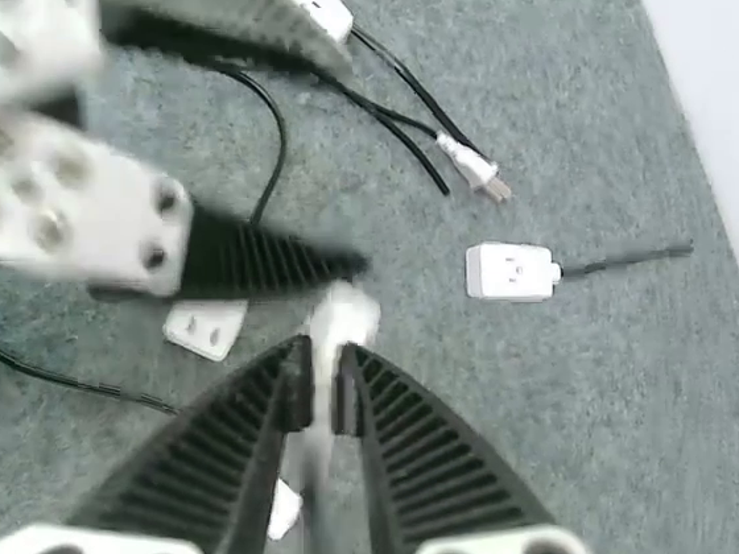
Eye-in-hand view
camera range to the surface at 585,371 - 37.8 cm
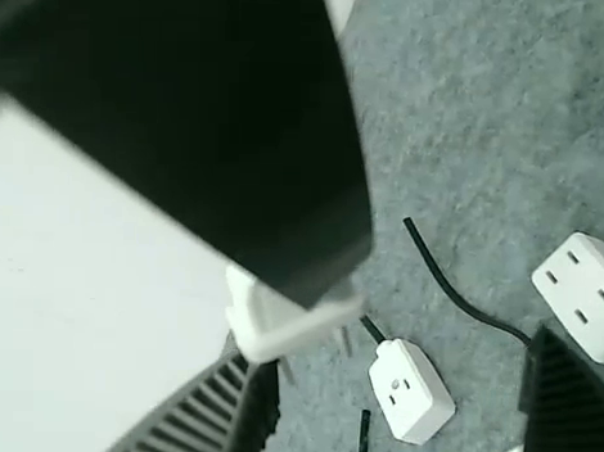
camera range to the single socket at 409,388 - 27.9 cm
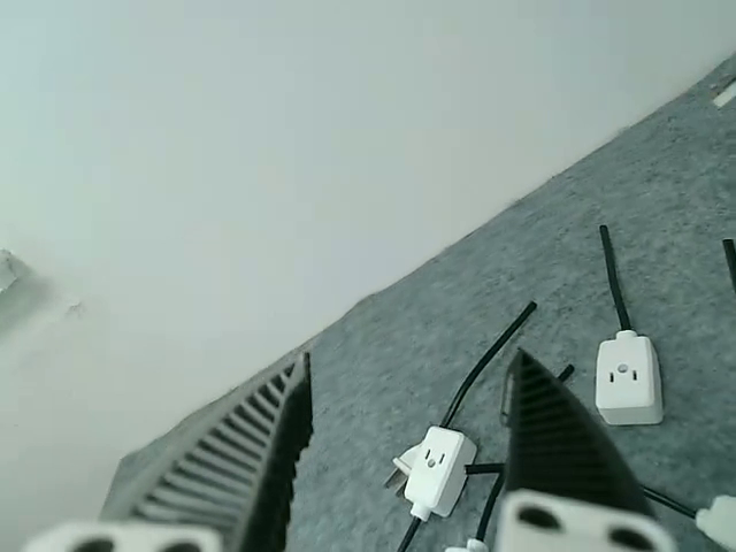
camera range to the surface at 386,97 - 47.0 cm
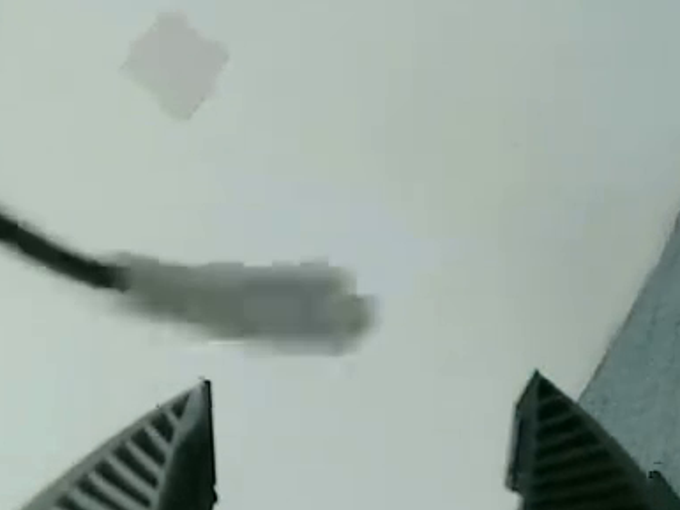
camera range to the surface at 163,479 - 9.9 cm
